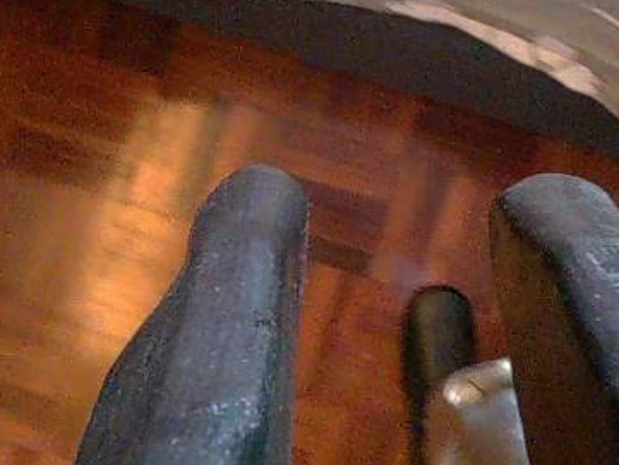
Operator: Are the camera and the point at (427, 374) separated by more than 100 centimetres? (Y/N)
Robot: N.
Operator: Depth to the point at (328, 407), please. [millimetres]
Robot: 703 millimetres.
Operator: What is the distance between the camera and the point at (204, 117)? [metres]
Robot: 0.683 metres.
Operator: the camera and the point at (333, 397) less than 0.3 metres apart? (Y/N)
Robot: N.
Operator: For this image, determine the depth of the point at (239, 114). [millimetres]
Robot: 684 millimetres.
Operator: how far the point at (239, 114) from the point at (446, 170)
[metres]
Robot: 0.215 metres.
